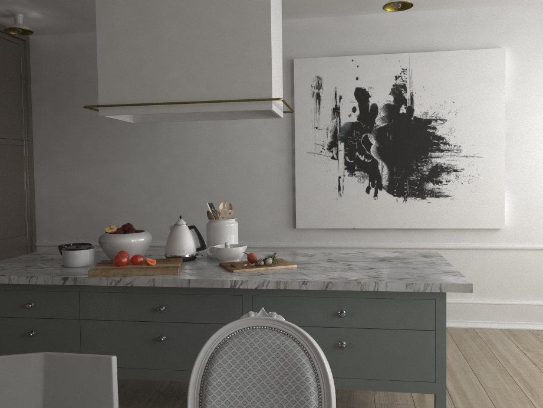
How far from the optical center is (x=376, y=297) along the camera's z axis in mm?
2236

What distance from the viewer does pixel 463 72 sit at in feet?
12.7

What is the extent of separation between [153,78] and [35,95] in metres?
2.32

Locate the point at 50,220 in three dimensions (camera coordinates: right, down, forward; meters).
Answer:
(-1.89, 0.14, 4.47)

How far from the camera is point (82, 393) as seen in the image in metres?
1.25

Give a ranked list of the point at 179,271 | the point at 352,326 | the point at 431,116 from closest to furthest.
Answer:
the point at 352,326, the point at 179,271, the point at 431,116

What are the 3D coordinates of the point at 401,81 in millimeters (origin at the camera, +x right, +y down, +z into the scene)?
(974, -921, 3926)

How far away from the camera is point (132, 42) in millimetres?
2620

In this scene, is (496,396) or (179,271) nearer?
(179,271)

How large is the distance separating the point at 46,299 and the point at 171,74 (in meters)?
1.24

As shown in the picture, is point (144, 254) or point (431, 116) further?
point (431, 116)

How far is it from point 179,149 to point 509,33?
2.65 metres

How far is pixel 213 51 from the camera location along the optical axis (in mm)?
2562

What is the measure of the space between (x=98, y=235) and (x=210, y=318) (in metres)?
2.38

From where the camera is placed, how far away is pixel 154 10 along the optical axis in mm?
2593

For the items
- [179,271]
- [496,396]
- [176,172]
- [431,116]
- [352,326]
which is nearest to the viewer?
[352,326]

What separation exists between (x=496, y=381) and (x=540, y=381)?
24 cm

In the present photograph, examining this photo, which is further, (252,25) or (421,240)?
(421,240)

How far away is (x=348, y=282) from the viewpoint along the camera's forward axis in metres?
2.16

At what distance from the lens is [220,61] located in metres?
2.56

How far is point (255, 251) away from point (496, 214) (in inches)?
76.7

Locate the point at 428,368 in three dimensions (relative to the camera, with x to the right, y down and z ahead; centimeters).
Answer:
(66, 69, 222)

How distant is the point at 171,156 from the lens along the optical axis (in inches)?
168
